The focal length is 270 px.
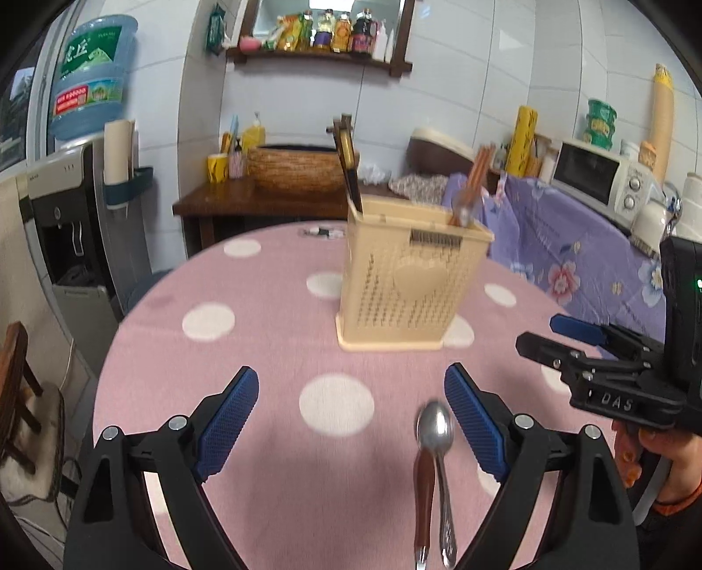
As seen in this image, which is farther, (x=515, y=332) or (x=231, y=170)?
(x=231, y=170)

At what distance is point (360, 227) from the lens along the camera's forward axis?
215 mm

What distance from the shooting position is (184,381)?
0.735 feet

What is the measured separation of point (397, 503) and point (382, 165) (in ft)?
4.013

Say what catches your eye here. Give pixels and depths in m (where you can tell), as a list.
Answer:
- woven basin (303,171): 0.700 m
- microwave (601,180)
- water dispenser (75,184)
- pink dotted table (263,360): 0.270 m
- beige perforated utensil basket (408,281): 0.253 m
- flowered purple cloth (571,246): 0.670 m

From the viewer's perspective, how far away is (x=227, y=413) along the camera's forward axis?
78 mm

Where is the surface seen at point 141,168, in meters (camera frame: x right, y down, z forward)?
(-0.649, -0.391, 0.571)

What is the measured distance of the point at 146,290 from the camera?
691 millimetres

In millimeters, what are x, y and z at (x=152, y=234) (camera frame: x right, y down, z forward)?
(-704, -211, 741)

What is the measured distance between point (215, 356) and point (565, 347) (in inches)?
12.35

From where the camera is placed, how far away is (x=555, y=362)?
12.9 cm

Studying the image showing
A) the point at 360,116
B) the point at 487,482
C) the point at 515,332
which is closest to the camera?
the point at 487,482

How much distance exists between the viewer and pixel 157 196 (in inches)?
26.42

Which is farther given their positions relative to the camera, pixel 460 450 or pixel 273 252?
pixel 273 252

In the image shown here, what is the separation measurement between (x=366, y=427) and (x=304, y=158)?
691 millimetres

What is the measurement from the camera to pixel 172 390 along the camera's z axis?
0.212 m

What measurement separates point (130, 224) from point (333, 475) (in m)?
0.899

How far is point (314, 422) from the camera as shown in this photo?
22.0cm
